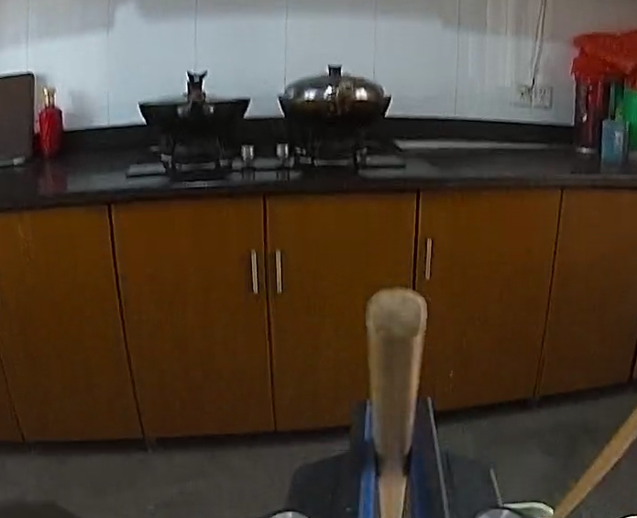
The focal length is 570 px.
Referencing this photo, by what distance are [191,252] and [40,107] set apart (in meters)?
0.866

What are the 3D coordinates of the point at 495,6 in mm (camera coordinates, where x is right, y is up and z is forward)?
(602, 903, 1787)

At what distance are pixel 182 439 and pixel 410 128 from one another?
1.243 metres

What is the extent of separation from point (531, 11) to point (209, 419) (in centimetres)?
173.7

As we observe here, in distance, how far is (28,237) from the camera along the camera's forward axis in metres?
1.259

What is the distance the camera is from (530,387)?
63.04 inches

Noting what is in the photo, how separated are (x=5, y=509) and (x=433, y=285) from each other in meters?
1.305

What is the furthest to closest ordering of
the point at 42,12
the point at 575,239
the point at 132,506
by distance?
the point at 42,12 > the point at 575,239 > the point at 132,506

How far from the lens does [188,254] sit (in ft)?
4.366

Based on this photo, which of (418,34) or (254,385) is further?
(418,34)

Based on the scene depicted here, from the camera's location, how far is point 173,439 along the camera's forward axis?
1.559m

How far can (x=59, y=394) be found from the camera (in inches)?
54.82

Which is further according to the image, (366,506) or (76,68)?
(76,68)

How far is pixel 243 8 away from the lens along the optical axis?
169.3 centimetres

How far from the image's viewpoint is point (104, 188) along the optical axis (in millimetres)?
1276

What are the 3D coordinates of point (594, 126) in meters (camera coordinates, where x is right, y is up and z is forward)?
(0.974, 0.485, 1.806)

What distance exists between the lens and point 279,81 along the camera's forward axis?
177.8cm

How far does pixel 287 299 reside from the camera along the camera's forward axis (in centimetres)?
140.3

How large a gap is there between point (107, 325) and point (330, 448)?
69.9 centimetres

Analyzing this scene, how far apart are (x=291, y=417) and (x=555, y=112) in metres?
1.436

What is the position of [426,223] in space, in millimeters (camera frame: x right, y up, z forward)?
(269, 90, 1391)

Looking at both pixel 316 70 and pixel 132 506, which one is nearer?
pixel 132 506

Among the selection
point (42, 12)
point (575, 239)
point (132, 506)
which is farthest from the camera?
point (42, 12)
